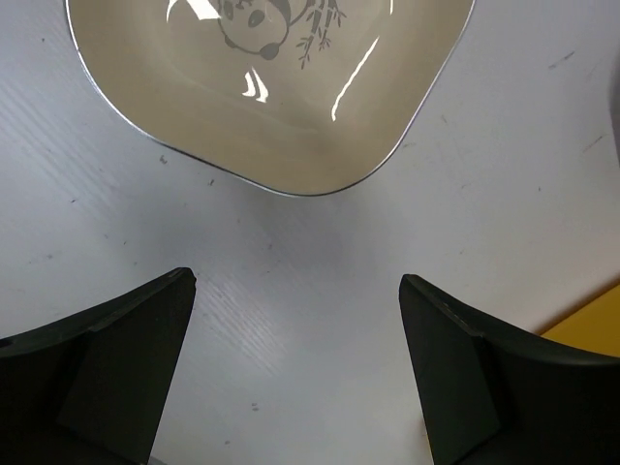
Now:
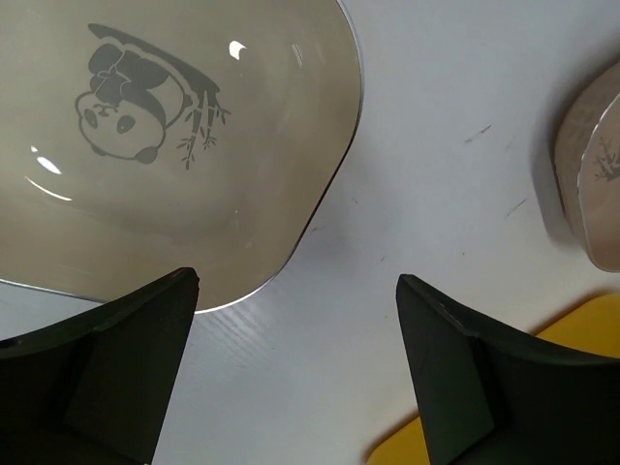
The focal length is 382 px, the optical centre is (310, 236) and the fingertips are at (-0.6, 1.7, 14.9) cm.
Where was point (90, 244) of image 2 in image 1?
[213, 129]
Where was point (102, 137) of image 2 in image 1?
[235, 29]
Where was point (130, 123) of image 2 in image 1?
[260, 18]
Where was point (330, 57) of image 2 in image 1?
out of view
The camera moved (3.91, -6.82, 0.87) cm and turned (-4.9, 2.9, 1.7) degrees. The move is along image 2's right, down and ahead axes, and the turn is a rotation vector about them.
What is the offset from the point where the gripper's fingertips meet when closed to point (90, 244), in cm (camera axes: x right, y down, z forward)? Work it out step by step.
In image 1: (213, 129)
Lens distortion: small
With the camera's turn undone = (213, 129) rotated by (4.9, -2.9, -1.7) degrees = (185, 94)
Parallax in y = 94 - 244 = -150 px
Pixels from centre = 94 - 236 = -142 px
Depth = (focal length * move down - pixels from centre * move ahead) / parallax = (382 * (-6.82) - (-142) * 0.87) / (-150) = (-2605.24 - (-123.54)) / (-150) = -2481.7 / (-150) = 16.5 cm
Right of the camera = (x - centre x) * depth / focal length = (90 - 310) * 16.5 / 382 = -9.5 cm
Down from the camera = (y - centre y) * depth / focal length = (244 - 236) * 16.5 / 382 = 0.3 cm
From the fingertips = (right, down, depth) - fingertips = (-9.5, 0.3, 16.5) - (-0.6, 1.7, 14.9) = (-8.9, -1.4, 1.6) cm
Would the fingertips close on that exact spot? no
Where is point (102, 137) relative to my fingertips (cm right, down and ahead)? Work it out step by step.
In image 1: (235, 29)
Lens distortion: small
With the camera's turn undone = (235, 29) rotated by (4.9, -2.9, -1.7) degrees = (203, -16)
Parallax in y = -16 - 137 = -153 px
Pixels from centre = -16 - 236 = -252 px
Depth = (focal length * move down - pixels from centre * move ahead) / parallax = (382 * (-6.82) - (-252) * 0.87) / (-153) = (-2605.24 - (-219.24)) / (-153) = -2386 / (-153) = 15.6 cm
Right of the camera = (x - centre x) * depth / focal length = (102 - 310) * 15.6 / 382 = -8.5 cm
Down from the camera = (y - centre y) * depth / focal length = (137 - 236) * 15.6 / 382 = -4.0 cm
From the fingertips = (right, down, depth) - fingertips = (-8.5, -4.0, 15.6) - (-0.6, 1.7, 14.9) = (-7.9, -5.7, 0.7) cm
Would the fingertips close on that exact spot? no
